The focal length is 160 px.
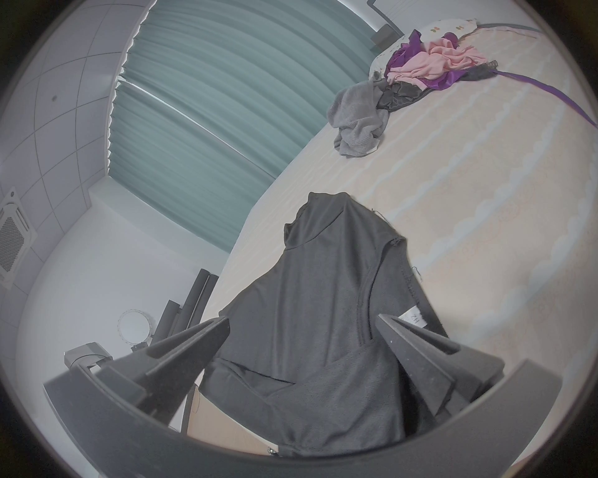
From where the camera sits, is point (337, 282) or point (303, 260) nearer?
point (337, 282)

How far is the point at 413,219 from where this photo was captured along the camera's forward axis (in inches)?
6.18

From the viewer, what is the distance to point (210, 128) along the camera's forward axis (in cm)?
132.9

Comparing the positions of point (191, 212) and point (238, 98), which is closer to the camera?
point (238, 98)

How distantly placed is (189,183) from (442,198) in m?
2.381

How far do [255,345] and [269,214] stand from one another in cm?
58.5

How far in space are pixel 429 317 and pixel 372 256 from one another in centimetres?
8.6

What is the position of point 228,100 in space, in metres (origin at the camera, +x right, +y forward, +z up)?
(-0.654, 1.137, 1.290)

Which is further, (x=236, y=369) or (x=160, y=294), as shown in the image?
(x=160, y=294)

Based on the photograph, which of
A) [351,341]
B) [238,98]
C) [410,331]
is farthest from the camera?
[238,98]

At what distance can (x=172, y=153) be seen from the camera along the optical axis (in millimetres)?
1479

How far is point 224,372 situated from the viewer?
284 mm

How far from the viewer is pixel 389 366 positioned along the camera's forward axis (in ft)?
0.317

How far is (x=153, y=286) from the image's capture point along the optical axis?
164.9 centimetres

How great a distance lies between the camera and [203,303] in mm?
1948

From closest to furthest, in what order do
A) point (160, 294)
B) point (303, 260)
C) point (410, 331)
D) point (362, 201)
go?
point (410, 331), point (362, 201), point (303, 260), point (160, 294)

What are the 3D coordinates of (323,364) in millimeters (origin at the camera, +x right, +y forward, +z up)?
(26, 141, -131)

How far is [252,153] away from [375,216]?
5.511ft

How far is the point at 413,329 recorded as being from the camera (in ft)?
0.206

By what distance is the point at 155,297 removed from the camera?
5.304 ft

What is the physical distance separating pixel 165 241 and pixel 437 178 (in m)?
2.813

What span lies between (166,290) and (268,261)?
2259mm

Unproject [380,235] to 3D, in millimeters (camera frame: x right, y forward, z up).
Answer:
(93, 171, 4)
